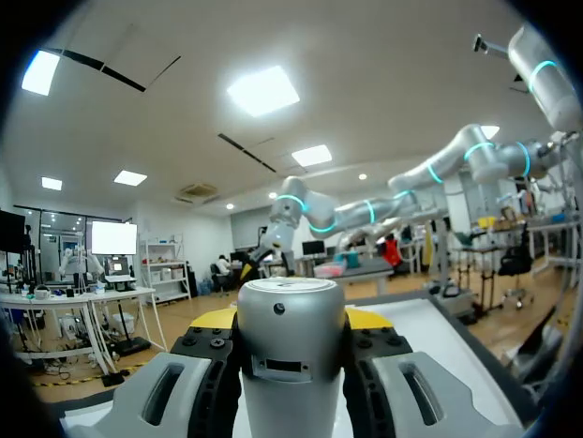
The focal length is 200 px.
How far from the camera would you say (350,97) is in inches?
78.38

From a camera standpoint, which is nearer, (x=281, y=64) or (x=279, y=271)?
(x=281, y=64)

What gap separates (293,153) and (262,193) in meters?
1.882

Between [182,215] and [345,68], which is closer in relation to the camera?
[345,68]

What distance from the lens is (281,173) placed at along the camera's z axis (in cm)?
407.8

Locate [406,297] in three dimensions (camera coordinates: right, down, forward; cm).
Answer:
(45.3, 30.9, 64.5)

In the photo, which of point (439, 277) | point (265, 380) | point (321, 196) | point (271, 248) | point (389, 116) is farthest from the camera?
point (389, 116)

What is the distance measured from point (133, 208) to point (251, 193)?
3.194 m

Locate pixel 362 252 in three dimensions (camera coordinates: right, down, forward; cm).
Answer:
(167.0, 79.3, 444.4)

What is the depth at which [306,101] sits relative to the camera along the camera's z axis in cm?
205.4

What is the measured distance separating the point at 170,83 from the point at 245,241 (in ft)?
16.896

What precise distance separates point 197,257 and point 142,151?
3.684m

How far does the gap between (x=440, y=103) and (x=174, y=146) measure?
12.728 ft

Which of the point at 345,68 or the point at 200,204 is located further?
the point at 200,204

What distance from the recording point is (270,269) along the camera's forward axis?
18.361 feet

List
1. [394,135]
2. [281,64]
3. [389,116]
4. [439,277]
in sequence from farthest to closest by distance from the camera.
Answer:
[394,135]
[389,116]
[439,277]
[281,64]

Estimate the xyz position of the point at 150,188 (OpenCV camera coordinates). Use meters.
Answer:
(-3.119, -0.685, 3.559)

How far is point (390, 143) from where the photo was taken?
3135mm

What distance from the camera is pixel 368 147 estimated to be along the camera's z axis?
3.266 metres

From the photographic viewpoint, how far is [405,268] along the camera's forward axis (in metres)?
4.321

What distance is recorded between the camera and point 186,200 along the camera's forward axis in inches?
184.09

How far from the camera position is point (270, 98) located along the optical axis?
182.9cm

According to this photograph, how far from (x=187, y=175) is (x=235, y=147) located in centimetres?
132.4
